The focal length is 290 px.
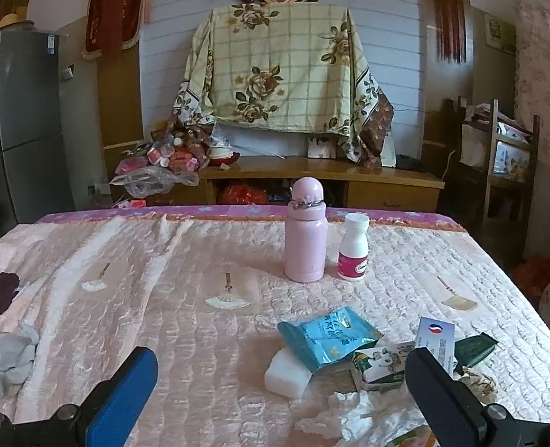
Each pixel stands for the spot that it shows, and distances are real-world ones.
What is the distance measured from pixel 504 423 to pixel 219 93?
168.0 cm

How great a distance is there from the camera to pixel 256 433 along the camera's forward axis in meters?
0.226

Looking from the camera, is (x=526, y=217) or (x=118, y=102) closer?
(x=526, y=217)

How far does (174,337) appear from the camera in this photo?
13.77 inches

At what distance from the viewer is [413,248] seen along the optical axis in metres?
0.580

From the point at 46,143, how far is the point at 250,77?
1.250 metres

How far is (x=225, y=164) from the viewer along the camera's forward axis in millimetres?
1542

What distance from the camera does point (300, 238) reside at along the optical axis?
43.9cm

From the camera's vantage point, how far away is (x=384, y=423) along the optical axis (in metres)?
0.195

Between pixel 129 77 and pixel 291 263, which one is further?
pixel 129 77

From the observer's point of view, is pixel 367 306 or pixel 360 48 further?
pixel 360 48

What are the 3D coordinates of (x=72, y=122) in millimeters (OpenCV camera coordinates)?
(-1413, -772, 1618)

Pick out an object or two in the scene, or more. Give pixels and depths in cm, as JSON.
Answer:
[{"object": "small white bottle", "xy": [354, 249], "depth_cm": 45.1}, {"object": "white foam block", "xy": [287, 373], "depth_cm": 26.3}, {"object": "pink bottle", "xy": [305, 230], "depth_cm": 43.2}, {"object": "tabletop", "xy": [185, 282], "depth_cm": 47.1}]

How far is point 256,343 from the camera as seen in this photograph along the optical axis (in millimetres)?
343

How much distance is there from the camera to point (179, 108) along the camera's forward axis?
1412mm

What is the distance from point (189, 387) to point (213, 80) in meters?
1.548

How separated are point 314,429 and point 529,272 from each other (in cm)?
143.5

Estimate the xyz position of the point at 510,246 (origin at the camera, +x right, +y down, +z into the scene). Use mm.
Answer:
(1277, 71, 1200)
